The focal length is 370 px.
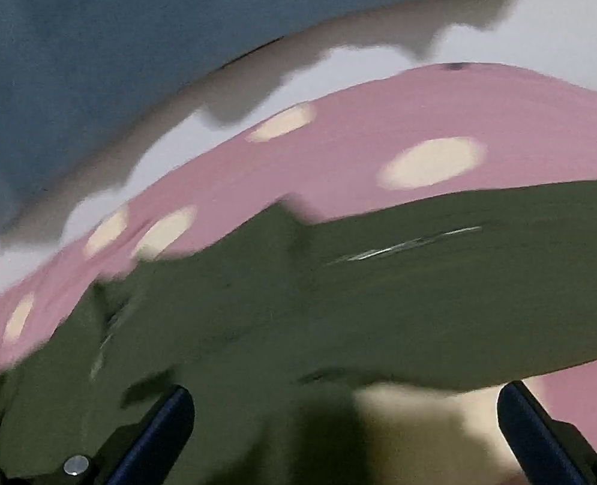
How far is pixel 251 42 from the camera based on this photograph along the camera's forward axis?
674 millimetres

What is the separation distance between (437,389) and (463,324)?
0.043 meters

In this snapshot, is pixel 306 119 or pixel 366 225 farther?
pixel 306 119

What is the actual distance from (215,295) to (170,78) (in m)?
0.594

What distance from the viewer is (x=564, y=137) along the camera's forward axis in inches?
12.31

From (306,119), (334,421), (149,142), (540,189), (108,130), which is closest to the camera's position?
(334,421)

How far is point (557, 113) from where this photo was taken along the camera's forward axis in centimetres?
35.6

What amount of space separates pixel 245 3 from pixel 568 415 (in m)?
0.803

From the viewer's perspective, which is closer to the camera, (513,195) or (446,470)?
(446,470)

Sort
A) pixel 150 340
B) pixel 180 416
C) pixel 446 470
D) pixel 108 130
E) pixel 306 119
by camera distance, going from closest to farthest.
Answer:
pixel 180 416
pixel 446 470
pixel 150 340
pixel 306 119
pixel 108 130

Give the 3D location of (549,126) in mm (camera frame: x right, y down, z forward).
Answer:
(280, -143, 339)

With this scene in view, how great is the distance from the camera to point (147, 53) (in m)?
0.664

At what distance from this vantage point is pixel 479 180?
0.316 metres

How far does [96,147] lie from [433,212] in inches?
28.99

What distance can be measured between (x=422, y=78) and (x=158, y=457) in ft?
2.238

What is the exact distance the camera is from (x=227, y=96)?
81.4 cm

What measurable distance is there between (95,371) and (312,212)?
0.290 meters

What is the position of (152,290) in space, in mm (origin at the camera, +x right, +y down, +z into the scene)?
(-161, 48, 383)

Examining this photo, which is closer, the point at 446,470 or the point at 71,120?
the point at 446,470

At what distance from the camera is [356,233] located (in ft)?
0.964

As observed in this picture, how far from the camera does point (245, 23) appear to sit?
0.653m

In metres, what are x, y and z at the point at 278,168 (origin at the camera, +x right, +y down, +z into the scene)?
(-0.028, -0.102, 0.502)

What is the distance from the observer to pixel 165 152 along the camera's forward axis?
0.846 m
